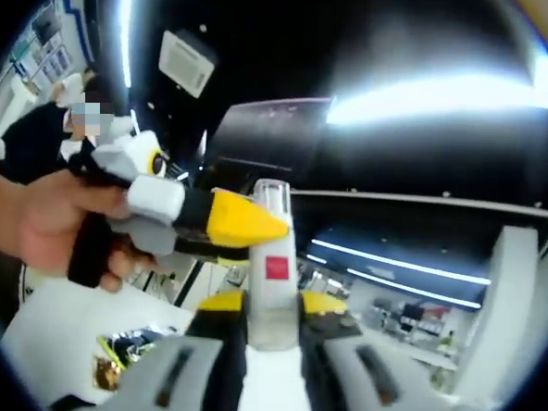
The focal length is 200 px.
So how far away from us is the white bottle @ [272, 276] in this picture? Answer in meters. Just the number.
0.106
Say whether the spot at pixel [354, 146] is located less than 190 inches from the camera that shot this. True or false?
true
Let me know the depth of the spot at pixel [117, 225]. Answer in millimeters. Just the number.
101
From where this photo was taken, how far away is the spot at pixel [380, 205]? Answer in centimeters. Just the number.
289.2
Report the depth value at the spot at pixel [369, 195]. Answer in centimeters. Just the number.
283.6
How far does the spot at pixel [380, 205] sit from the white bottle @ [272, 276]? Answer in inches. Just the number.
130.2
